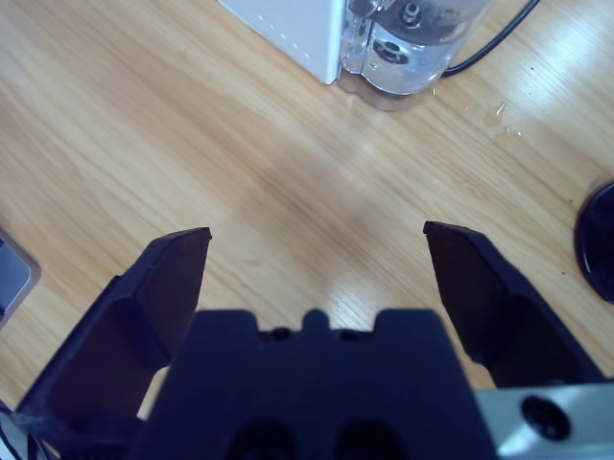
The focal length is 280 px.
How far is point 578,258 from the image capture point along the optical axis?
231 mm

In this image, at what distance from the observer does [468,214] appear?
233 millimetres

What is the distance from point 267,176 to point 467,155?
0.17m

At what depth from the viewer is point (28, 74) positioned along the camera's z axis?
0.24 metres

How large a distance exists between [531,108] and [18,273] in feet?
1.45

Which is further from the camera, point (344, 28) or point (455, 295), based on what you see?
point (344, 28)

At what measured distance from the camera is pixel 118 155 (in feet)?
0.77

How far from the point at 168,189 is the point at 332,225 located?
138mm

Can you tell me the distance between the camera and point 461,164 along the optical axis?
236 millimetres

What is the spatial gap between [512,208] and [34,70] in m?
0.43

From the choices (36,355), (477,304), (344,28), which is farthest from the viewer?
(36,355)

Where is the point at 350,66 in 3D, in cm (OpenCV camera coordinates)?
(2.7, -13.2, 21.2)

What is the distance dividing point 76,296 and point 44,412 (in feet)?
0.76

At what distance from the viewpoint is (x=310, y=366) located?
4.7cm

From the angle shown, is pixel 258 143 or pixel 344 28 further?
pixel 258 143

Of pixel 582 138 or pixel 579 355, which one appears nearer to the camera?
pixel 579 355

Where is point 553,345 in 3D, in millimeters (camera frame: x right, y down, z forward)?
(54, 23, 63)

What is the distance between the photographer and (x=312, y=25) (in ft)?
0.61

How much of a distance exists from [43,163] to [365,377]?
0.32m

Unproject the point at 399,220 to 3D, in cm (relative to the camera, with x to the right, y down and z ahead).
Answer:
(6.9, -1.8, 23.3)

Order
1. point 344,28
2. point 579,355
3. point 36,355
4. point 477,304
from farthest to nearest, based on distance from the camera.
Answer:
point 36,355
point 344,28
point 477,304
point 579,355

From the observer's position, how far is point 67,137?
0.24 m

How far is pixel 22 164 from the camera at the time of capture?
0.24m
